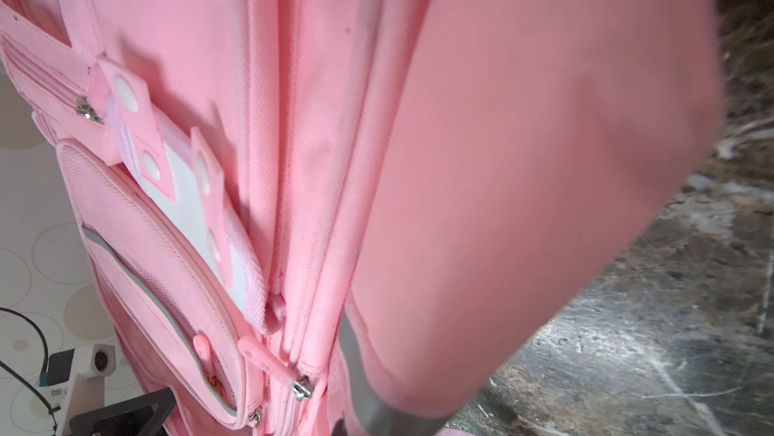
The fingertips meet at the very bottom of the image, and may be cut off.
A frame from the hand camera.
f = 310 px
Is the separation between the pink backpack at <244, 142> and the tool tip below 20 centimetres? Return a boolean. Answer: true
